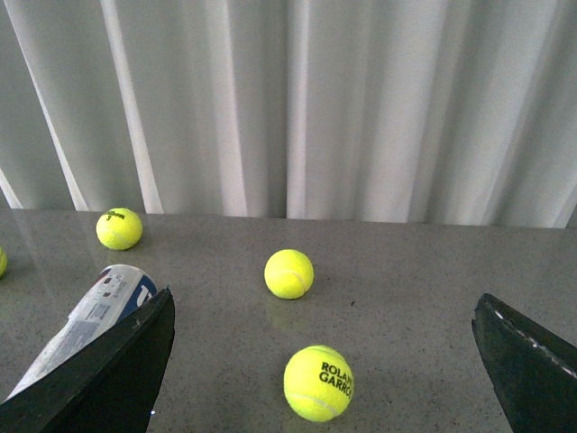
Find the depth of point x=386, y=211. Use millimetres. A rough figure will do.
698
Please identify which of point x=215, y=169 and point x=115, y=396 is nearest the camera.
point x=115, y=396
Need to know the nearer one: point x=194, y=82 or point x=400, y=301.
point x=400, y=301
Point x=419, y=155 is how far from the camera? Use millimetres. A rough figure will do.
635
In this photo, does point x=269, y=68 lie less than 400 millimeters from the point the shot was taken from? True or false?
false
Now find how far point x=386, y=211 is from point x=115, y=396. Use millimetres. A rough figure will do.
667
